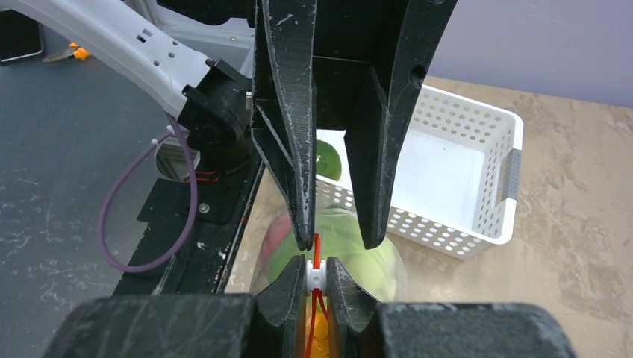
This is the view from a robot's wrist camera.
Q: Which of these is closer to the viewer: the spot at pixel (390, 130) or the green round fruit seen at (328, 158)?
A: the spot at pixel (390, 130)
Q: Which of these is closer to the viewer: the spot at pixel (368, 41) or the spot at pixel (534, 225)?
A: the spot at pixel (368, 41)
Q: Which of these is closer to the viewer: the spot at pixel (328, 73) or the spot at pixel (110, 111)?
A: the spot at pixel (328, 73)
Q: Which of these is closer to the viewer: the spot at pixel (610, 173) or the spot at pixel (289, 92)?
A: the spot at pixel (289, 92)
